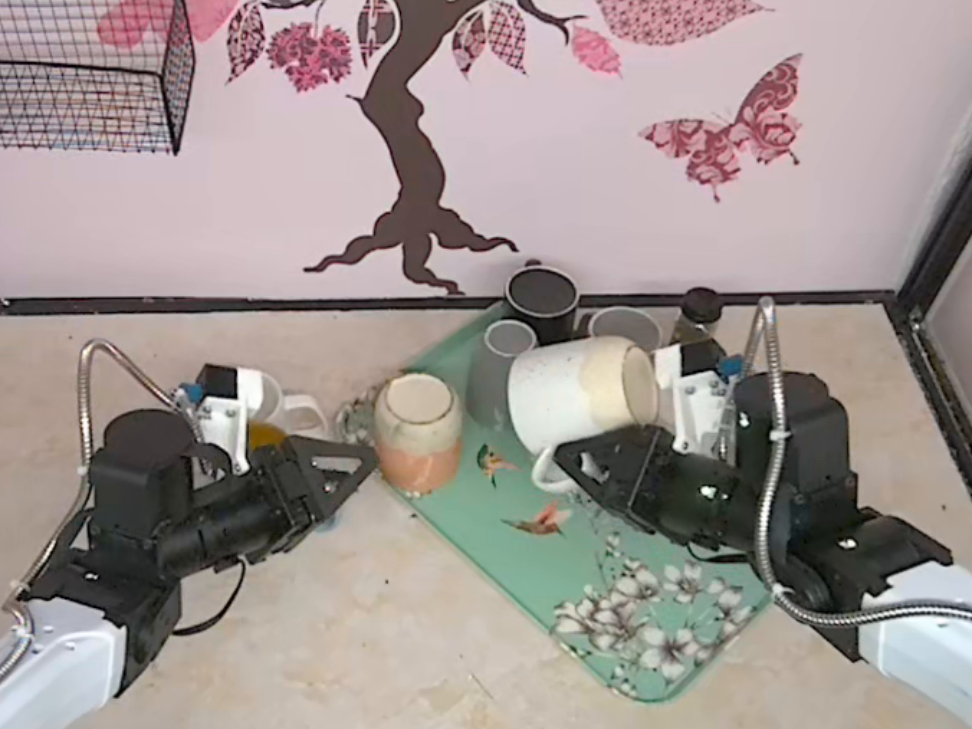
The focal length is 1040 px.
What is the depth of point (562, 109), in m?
1.091
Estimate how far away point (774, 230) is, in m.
1.216
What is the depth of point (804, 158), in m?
1.167
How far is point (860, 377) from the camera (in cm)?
117.9
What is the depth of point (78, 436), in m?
0.642
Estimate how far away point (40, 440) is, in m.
1.107
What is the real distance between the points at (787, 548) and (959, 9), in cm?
69.9
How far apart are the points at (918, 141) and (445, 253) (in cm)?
53.7
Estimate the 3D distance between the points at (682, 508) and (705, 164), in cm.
57.8
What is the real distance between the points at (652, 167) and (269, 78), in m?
0.430
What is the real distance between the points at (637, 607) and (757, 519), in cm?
35.7
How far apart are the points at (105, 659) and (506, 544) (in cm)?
50.0
